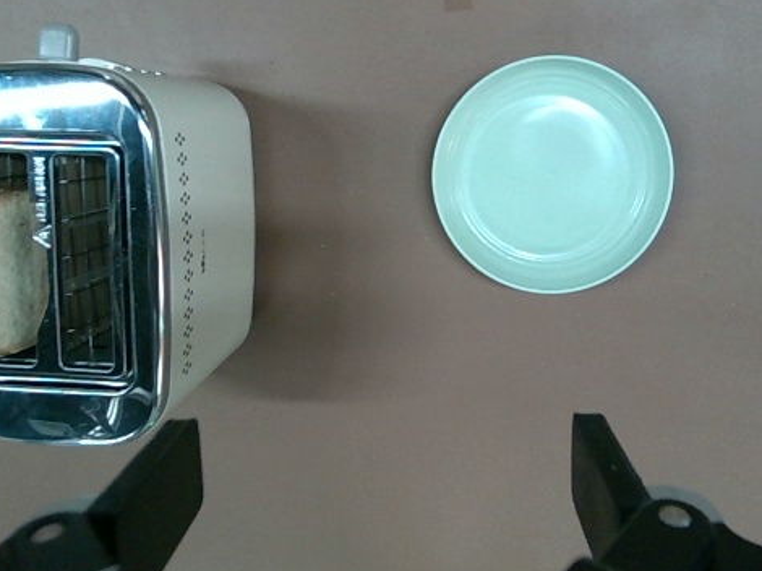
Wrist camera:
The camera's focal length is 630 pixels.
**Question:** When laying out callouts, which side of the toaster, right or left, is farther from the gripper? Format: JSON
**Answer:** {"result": "left"}

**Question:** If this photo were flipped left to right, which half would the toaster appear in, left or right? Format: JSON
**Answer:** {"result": "right"}

